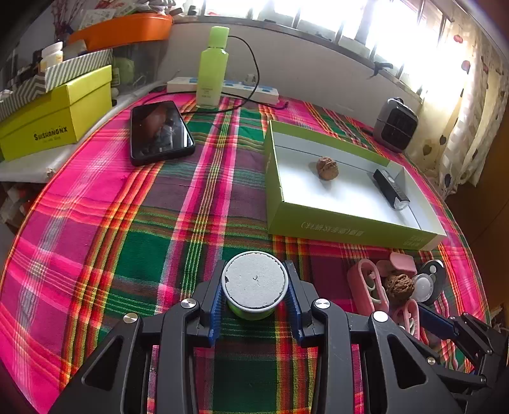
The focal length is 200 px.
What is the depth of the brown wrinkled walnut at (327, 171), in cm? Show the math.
Actual size ≈ 2.7 cm
Edge pixels: (324, 156), (329, 180)
Size in the image = sqrt((329 - 324)^2 + (180 - 156)^2) = 25 px
Depth = focal length * actual size / size in the image = 200 * 2.7 / 25 = 21.6 cm
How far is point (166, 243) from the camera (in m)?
0.131
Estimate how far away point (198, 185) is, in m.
0.174
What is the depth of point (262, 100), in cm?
37.2
